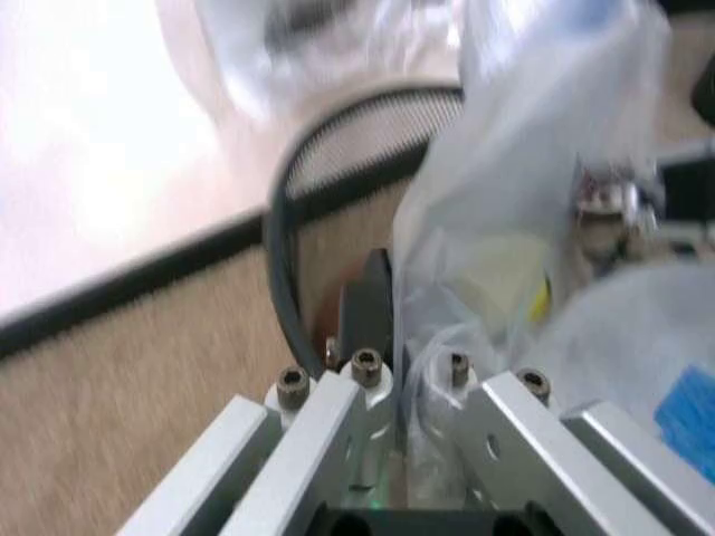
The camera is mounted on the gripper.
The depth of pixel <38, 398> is 46.7 cm.
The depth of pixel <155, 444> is 42.9 cm.
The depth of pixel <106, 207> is 43.2 cm.
